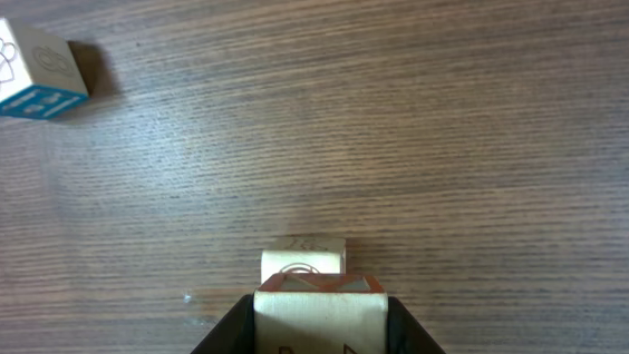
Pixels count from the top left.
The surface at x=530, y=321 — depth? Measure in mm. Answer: 151 mm
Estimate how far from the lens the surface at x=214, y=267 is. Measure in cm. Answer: 17.4 cm
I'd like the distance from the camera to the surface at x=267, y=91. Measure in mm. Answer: 165 mm
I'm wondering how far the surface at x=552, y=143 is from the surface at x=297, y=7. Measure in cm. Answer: 12.3 cm
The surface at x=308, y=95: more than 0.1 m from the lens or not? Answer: Yes
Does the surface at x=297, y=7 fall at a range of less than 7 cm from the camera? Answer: No
